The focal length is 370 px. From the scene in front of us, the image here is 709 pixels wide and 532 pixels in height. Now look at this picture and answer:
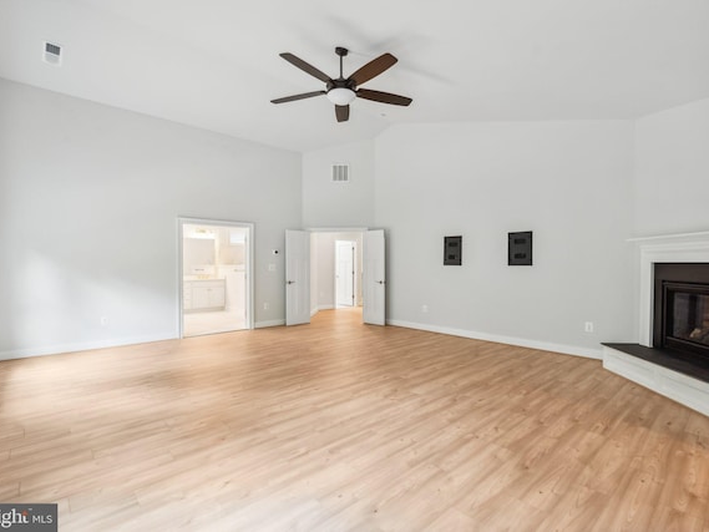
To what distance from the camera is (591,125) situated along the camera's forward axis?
15.4 feet

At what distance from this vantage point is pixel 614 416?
298cm

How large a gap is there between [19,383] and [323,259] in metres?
6.82

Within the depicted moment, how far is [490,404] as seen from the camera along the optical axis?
10.7 ft

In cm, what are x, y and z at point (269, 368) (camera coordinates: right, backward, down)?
(-101, -447, 123)

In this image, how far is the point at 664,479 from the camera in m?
2.10

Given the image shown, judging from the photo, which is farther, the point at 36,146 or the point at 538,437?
the point at 36,146

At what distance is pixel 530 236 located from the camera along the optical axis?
5267 mm

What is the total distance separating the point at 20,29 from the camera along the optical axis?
3.84 m

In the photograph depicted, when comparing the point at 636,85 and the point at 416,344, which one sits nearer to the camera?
the point at 636,85

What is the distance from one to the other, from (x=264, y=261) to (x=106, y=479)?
17.4 feet

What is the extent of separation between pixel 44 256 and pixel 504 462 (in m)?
5.92

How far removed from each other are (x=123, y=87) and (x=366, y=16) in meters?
3.69

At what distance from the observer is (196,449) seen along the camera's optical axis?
255 centimetres

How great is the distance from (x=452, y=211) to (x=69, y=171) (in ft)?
18.7

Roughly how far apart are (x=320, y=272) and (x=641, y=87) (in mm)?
7770

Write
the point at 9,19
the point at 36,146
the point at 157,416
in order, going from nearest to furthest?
the point at 157,416, the point at 9,19, the point at 36,146

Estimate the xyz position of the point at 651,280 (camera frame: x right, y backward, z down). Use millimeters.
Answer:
(3495, -4183, 176)

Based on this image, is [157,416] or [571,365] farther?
[571,365]

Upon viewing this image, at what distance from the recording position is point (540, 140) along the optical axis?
5.15 meters

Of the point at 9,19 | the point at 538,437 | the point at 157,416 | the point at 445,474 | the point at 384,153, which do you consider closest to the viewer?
the point at 445,474

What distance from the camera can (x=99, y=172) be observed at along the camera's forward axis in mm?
5443

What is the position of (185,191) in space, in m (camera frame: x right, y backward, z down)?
(-2.80, -6.23, -1.24)
